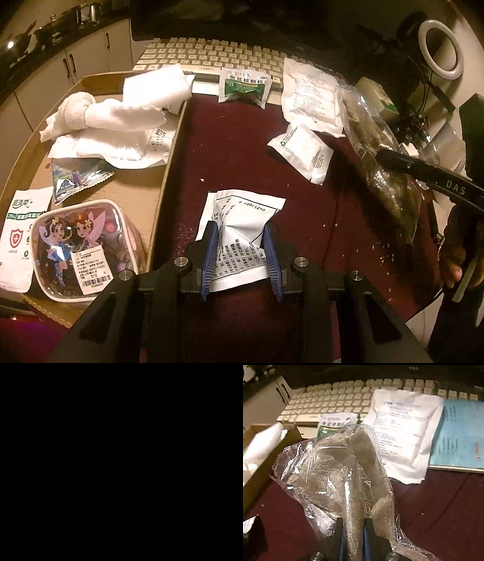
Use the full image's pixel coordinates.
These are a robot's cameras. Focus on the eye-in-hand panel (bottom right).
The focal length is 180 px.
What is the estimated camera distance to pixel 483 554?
12.2 centimetres

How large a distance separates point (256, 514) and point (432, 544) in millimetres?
238

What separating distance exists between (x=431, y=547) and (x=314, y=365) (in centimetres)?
40.1

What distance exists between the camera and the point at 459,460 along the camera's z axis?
0.622 ft

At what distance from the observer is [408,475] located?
0.205m

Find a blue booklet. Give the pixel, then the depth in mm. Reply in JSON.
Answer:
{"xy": [467, 436], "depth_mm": 196}

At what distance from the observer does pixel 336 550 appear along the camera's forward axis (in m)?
0.081

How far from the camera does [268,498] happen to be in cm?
23.8

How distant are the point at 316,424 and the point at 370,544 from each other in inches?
10.72

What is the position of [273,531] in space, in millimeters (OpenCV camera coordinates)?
(-115, 87, 194)

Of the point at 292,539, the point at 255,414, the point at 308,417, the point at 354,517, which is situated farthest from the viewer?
the point at 255,414

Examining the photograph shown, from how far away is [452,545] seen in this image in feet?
0.475

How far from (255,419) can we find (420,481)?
41.56 inches

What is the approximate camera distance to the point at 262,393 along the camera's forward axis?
3.020 feet

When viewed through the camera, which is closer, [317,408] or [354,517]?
[354,517]

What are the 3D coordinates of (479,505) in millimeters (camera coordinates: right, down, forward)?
(124, 42, 155)

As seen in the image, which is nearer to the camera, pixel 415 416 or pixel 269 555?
pixel 269 555

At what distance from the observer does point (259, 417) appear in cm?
93.2
